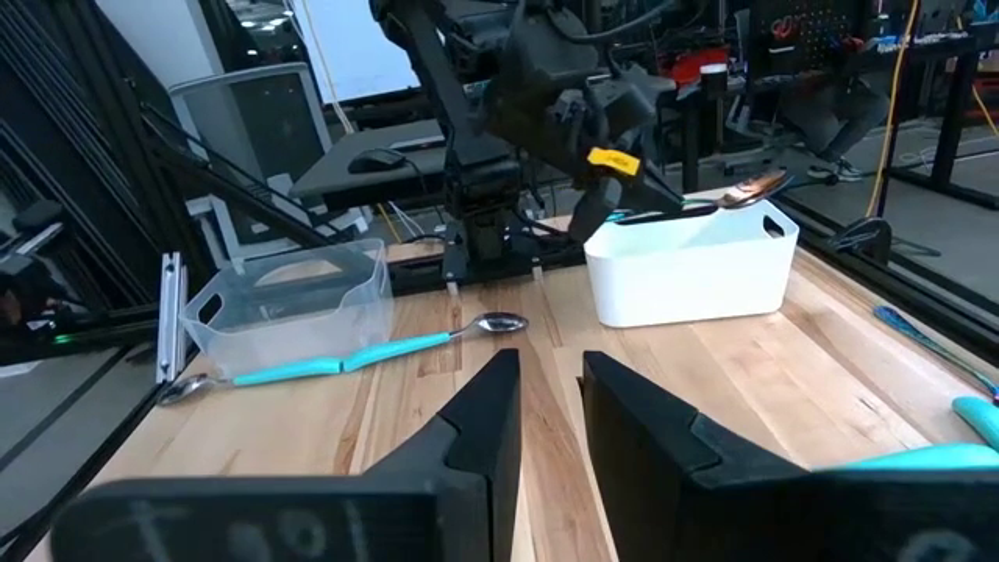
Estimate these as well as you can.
Would the NumPy slice img[:, img.shape[1] // 2:] include the white bin seen at <698, 267>? Answer: yes
Splitting the photo down the middle, which half would be safe to throw away if the white bin seen at <698, 267> is needed, left or right? Answer: left
